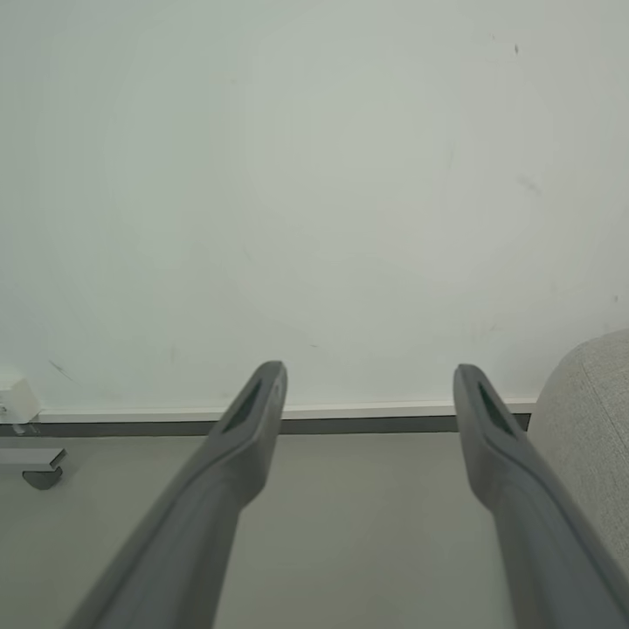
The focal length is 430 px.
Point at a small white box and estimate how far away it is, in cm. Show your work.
Location: (10, 398)
Endpoints: (0, 380), (21, 423)
Size in pixels = √((21 - 0)² + (423 - 380)²) = 48 px
True size ≈ 9.9 cm
Distance from the camera = focal length × true size / size in pixels = 430 × 9.9 / 48 = 88.7 cm
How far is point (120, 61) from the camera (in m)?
0.559
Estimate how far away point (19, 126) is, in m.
0.622
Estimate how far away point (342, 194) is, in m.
0.612
